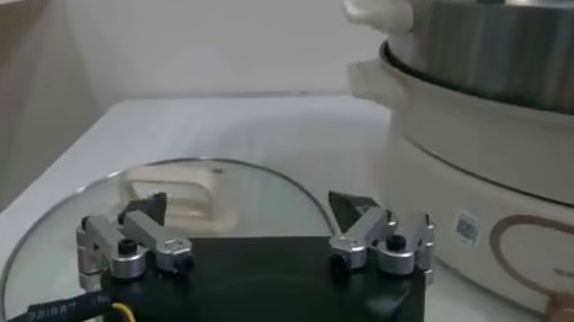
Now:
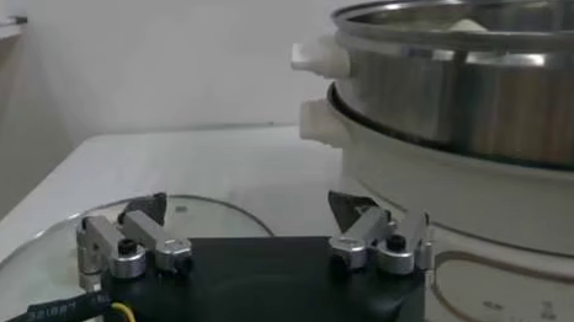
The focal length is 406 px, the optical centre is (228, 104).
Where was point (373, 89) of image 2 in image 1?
[437, 41]
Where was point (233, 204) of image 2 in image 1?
[272, 169]
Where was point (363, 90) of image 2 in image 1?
[426, 42]
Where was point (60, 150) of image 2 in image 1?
[90, 114]
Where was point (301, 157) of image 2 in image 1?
[336, 124]
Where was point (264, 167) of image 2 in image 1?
[298, 133]
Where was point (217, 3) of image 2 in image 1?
out of view
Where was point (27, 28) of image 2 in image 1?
out of view
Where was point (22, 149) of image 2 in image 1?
[52, 112]
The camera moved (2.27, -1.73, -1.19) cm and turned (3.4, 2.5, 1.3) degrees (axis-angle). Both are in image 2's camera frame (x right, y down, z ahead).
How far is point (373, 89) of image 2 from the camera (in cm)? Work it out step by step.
In image 1: (437, 41)
Lens distortion: small
Corrected for the turn = (437, 41) rotated by (-3.4, -2.5, -1.3) degrees = (412, 62)
Disparity in x = 412 - 373 = 39 px
Pixels from centre = 412 - 228 = 184 px
Depth = (focal length * move right - pixels from centre * move ahead) / disparity = (406 * 2.27 - 184 * (-1.19)) / 39 = (921.62 - (-218.96)) / 39 = 1140.58 / 39 = 29.2 cm
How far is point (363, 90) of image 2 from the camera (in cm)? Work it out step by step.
In image 1: (426, 42)
Lens distortion: small
Corrected for the turn = (426, 42) rotated by (-3.4, -2.5, -1.3) degrees = (402, 63)
Disparity in x = 402 - 363 = 39 px
Pixels from centre = 402 - 228 = 174 px
Depth = (focal length * move right - pixels from centre * move ahead) / disparity = (406 * 2.27 - 174 * (-1.19)) / 39 = (921.62 - (-207.06)) / 39 = 1128.68 / 39 = 28.9 cm
